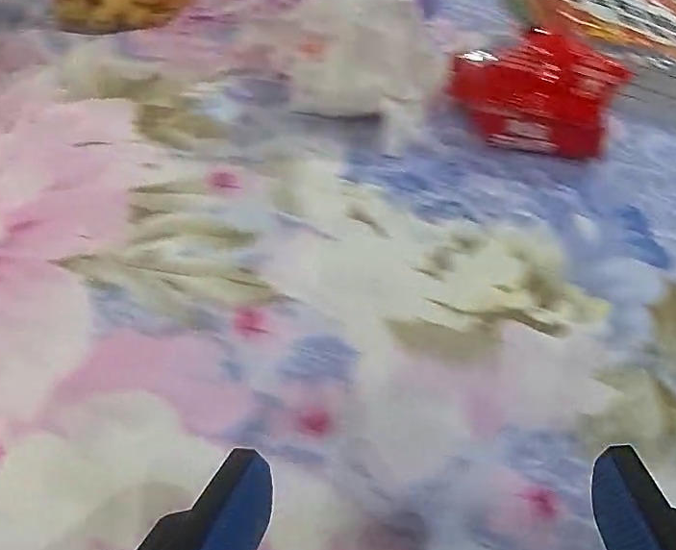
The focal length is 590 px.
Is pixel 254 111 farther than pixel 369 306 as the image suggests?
Yes

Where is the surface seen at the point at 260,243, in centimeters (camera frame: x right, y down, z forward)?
(-2.6, -1.0, 19.6)

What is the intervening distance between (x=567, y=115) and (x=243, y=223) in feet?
0.481

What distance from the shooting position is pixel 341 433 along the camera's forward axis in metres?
0.156

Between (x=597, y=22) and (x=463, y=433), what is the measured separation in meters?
0.285

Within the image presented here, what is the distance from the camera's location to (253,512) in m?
0.105

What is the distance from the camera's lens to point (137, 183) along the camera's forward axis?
0.211m

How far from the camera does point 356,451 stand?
0.153 metres

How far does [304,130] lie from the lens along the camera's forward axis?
0.811 ft

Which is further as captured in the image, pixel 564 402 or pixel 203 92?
pixel 203 92

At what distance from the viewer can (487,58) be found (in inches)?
9.58

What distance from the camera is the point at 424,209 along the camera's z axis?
220 mm

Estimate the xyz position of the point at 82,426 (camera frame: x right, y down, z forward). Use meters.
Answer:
(-0.071, 0.040, 0.149)

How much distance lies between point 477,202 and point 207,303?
0.113 m

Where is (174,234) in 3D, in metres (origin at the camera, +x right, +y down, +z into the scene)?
(-0.055, -0.014, 0.196)

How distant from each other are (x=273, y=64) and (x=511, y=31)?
161 millimetres

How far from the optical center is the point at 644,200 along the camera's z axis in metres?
0.250

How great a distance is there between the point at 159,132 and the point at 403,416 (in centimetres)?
15.6

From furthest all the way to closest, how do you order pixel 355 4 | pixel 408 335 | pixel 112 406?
1. pixel 355 4
2. pixel 408 335
3. pixel 112 406

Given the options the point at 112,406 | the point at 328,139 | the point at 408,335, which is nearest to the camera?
the point at 112,406

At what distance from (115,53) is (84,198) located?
11.4cm

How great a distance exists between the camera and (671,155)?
0.929 feet

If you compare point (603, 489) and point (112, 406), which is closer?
point (603, 489)
